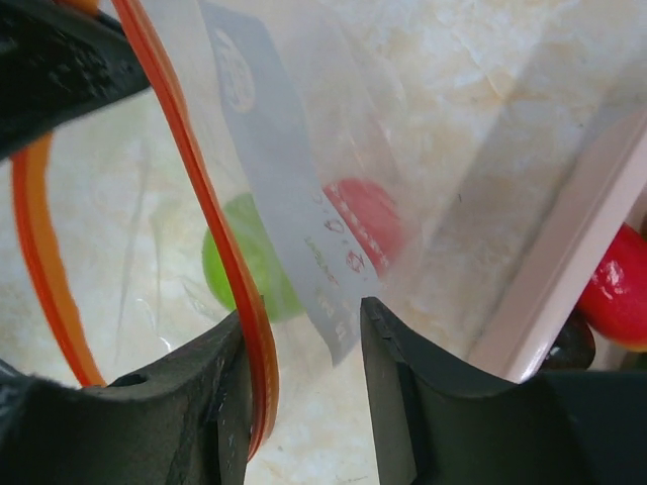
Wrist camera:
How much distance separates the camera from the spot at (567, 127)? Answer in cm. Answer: 31.9
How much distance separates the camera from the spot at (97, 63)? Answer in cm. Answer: 9.9
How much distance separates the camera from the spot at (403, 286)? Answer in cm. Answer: 34.2
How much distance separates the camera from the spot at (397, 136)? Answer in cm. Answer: 33.9
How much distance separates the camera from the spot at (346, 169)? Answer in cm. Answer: 34.7
